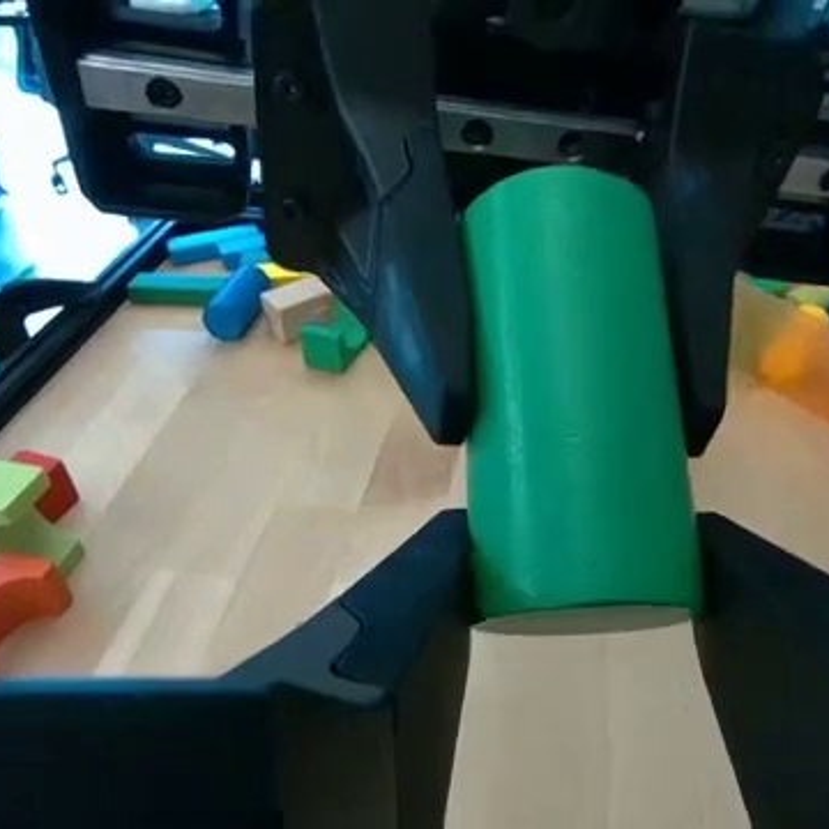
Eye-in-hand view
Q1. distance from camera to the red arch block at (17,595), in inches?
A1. 13.7

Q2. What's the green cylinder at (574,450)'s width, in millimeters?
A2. 26

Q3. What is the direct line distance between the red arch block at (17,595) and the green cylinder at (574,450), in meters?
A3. 0.356

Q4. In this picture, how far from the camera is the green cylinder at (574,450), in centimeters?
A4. 8.9

